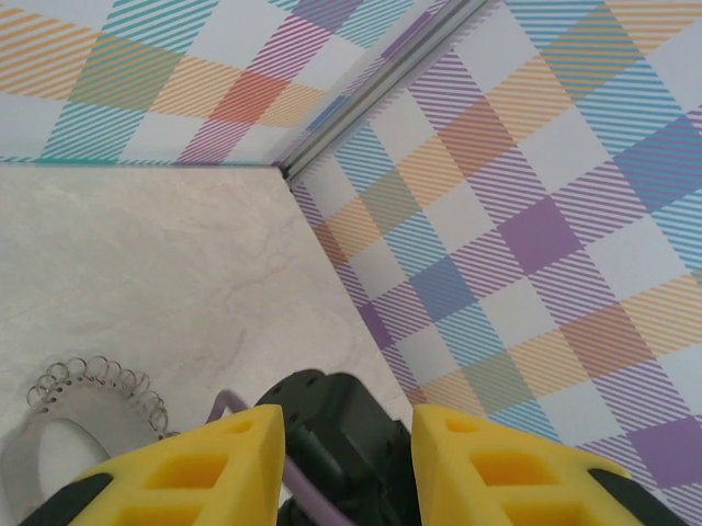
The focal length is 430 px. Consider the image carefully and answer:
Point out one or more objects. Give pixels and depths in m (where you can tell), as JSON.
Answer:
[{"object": "corner post", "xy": [373, 93], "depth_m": 0.700}, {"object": "black arm link", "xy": [351, 411], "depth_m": 0.221}, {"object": "purple cable", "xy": [302, 499]}]

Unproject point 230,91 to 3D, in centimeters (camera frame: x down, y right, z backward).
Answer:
(-21.8, -14.3, -54.0)

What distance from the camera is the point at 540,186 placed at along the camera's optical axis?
2.037ft

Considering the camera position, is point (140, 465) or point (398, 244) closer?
point (140, 465)

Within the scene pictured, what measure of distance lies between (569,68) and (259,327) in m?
0.54

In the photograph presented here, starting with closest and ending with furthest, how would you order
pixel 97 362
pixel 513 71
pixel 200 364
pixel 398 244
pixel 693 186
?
pixel 97 362, pixel 200 364, pixel 693 186, pixel 513 71, pixel 398 244

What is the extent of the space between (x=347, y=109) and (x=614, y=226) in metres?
0.45

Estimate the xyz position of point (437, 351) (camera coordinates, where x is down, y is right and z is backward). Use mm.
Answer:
(152, 161, -753)

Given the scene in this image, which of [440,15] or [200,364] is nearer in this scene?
[200,364]

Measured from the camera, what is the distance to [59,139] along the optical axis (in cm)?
45.8

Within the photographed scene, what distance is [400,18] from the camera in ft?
1.94

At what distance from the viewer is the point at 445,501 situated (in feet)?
0.22

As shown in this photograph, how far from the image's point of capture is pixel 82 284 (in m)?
0.42

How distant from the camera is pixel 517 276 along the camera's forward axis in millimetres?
660

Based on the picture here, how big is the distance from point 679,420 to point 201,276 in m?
0.67

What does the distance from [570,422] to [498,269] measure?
0.851 feet

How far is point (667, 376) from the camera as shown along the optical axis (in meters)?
0.58

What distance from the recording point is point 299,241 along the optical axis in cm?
71.3
